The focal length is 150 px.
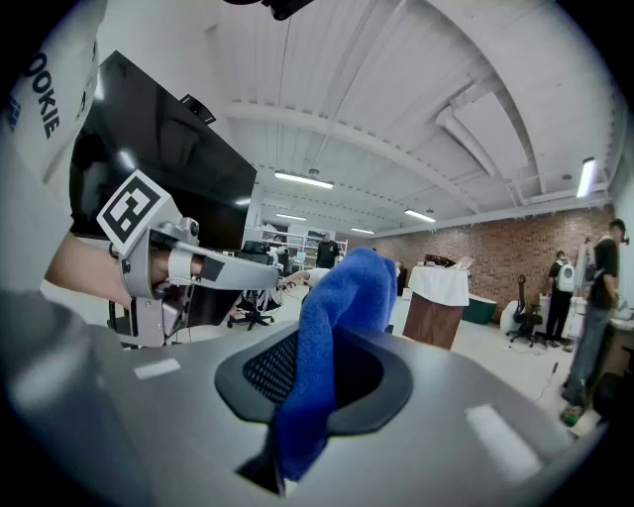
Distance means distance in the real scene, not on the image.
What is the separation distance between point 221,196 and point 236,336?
41.40 inches

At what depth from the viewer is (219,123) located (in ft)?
4.814

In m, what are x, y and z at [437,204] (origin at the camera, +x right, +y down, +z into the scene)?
(3.302, -1.218, 3.420)

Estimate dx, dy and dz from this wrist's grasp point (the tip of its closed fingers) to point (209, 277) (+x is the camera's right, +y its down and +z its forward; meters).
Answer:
(-0.085, -0.028, 0.002)

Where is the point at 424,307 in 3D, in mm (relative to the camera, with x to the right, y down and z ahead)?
(788, 442, 932)

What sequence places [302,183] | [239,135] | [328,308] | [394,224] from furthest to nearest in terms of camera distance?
[394,224]
[302,183]
[239,135]
[328,308]

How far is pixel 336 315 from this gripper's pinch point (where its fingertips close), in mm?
30

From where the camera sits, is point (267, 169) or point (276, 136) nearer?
point (276, 136)

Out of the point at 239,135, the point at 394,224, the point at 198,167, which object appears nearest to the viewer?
the point at 198,167

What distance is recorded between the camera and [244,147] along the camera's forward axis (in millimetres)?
2415

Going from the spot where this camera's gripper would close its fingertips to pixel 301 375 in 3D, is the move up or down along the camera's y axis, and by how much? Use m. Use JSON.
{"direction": "down", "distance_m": 0.023}

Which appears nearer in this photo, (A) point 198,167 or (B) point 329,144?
(A) point 198,167

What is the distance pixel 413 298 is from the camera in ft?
3.418

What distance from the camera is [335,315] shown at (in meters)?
0.085

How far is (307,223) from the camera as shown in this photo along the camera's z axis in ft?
16.907

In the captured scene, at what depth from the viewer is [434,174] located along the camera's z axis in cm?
223.9

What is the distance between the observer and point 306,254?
5133mm

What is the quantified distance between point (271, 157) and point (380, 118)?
220.5cm

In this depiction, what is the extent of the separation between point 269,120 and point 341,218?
151.92 inches

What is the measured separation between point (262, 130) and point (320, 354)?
292.2 cm

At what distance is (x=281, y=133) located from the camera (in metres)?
2.063

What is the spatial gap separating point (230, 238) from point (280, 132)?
210.8 cm

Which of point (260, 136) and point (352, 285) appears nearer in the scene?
point (352, 285)

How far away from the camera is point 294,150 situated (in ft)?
8.142

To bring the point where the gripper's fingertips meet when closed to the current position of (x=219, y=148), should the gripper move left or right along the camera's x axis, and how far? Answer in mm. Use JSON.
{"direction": "left", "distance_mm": 616}

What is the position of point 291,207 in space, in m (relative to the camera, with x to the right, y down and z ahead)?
(-0.905, -1.377, 4.886)

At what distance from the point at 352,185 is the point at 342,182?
0.275m
